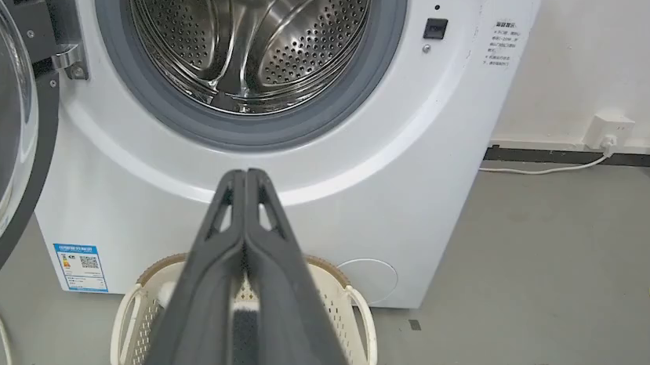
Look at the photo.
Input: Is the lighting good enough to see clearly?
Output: Yes, the scene is evenly and brightly lit, though the image looks slightly soft.
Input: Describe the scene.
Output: A white front-loading washing machine stands on a grey floor with its door open, showing a metal drum. A cream-coloured basket sits in front of it, partly hidden by the dark gripper. A white plug and cord are at the wall on the right.
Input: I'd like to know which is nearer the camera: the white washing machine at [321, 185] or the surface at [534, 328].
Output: the white washing machine at [321, 185]
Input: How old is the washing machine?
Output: Can't tell from the photo.
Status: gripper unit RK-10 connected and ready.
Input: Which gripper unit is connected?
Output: RK-10
